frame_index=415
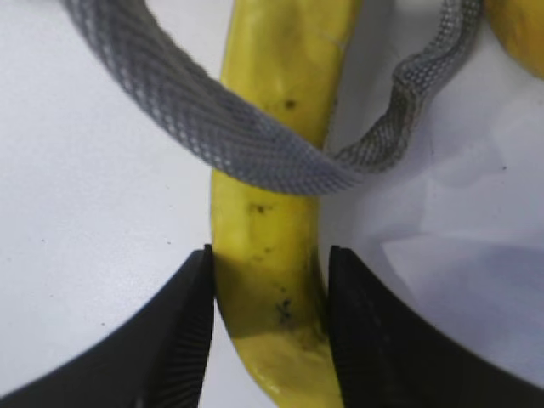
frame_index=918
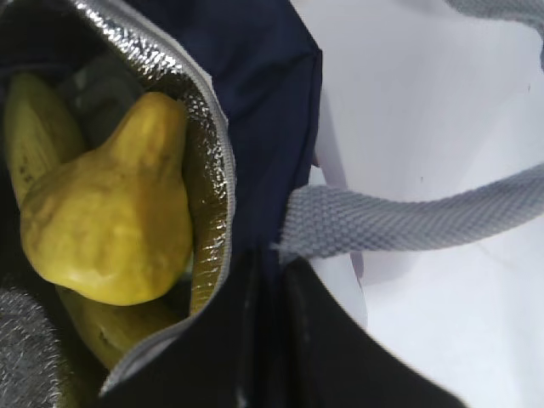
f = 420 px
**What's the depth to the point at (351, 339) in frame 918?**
7.5 cm.

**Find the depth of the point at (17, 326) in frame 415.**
17.5 cm.

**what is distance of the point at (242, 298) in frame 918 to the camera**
8.9 cm.

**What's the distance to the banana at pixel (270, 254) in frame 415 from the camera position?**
10.6 cm.

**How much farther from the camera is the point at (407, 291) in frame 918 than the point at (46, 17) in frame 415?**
11.1 cm.

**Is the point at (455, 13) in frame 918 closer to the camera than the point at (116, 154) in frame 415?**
No.

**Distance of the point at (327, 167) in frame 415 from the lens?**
9.0 cm.

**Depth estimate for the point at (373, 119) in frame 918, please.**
23.5 cm.

